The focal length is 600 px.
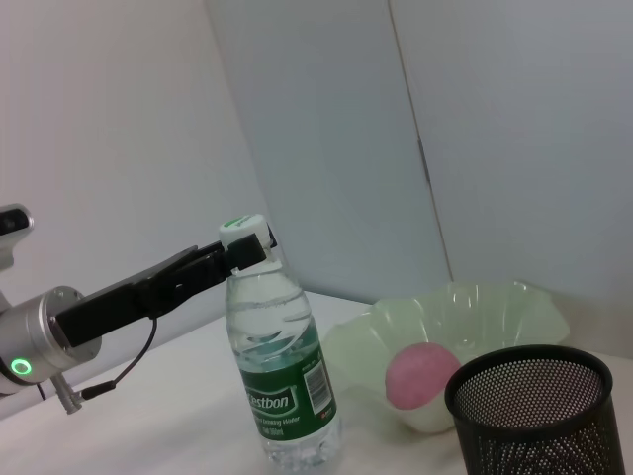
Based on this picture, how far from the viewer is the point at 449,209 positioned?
1.977ft

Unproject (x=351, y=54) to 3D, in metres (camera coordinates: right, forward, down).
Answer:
(0.030, 0.639, -0.196)

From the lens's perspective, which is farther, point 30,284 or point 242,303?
point 30,284

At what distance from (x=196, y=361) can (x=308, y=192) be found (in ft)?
0.882

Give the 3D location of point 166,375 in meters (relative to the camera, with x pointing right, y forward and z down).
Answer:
(-0.194, 0.746, 0.169)

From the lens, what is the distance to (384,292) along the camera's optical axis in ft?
2.499

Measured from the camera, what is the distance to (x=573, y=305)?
0.520 m

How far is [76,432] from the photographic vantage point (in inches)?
25.84

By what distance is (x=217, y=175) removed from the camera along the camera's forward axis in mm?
898

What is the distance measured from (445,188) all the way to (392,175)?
3.15 inches

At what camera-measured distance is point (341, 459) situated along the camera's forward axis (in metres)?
0.469

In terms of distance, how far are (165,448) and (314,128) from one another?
408 mm

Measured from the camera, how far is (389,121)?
628mm

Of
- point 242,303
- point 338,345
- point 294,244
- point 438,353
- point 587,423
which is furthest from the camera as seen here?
point 294,244

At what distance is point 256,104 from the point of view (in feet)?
2.798

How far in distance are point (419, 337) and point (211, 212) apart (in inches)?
16.68

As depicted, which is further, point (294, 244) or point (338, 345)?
point (294, 244)

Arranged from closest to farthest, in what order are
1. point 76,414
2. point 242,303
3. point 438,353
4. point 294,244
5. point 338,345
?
point 242,303, point 438,353, point 338,345, point 76,414, point 294,244

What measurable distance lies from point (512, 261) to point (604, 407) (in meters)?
0.289

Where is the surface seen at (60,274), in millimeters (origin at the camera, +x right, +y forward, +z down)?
(-343, 790, 47)

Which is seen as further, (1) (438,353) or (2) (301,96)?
(2) (301,96)

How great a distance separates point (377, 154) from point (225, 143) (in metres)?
0.317

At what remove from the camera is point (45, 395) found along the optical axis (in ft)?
2.605
